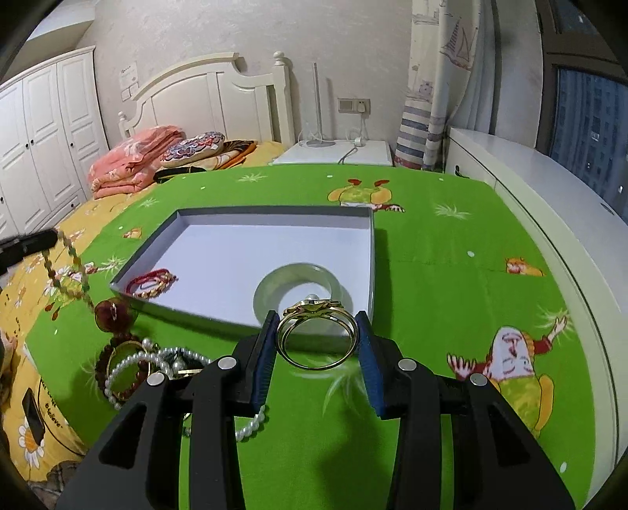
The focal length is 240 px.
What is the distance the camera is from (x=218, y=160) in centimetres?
104.9

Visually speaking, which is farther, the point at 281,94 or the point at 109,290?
the point at 281,94

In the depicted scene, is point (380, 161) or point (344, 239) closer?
point (344, 239)

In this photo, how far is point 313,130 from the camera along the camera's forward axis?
1.250m

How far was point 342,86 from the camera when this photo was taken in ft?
3.443

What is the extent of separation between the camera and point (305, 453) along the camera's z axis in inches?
4.79

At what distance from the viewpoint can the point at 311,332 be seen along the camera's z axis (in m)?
0.166

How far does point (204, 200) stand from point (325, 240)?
10.86 inches

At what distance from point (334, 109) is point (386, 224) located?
3.773 ft

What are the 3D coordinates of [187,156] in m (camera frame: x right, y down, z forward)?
(-0.628, -0.503, 0.984)

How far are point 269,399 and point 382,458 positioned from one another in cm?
9.1

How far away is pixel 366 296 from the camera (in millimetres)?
216

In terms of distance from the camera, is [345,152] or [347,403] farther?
[345,152]

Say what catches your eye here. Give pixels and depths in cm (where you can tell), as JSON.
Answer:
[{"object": "tray", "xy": [243, 214], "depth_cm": 31.4}, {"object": "gold bangle", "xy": [318, 339]}, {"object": "dark red translucent disc", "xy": [112, 316], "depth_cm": 19.2}, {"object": "bright green cartoon-printed cloth", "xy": [432, 251], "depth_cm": 25.7}]

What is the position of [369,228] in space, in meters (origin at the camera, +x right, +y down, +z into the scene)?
(0.066, -0.038, 0.290)

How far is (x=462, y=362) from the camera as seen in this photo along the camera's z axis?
155 millimetres

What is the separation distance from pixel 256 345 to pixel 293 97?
4.661 ft

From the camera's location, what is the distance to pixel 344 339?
161 mm
